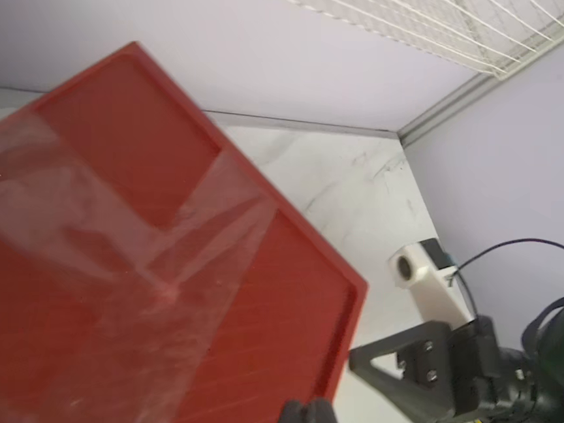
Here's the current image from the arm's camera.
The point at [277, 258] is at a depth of 0.25 m.
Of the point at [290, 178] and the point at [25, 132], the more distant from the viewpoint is the point at [290, 178].
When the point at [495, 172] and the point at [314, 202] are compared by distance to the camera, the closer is the point at [314, 202].
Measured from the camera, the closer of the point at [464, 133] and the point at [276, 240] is the point at [276, 240].
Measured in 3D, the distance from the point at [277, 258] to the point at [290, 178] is 0.38 m.
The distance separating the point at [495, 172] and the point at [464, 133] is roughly 0.09 m.
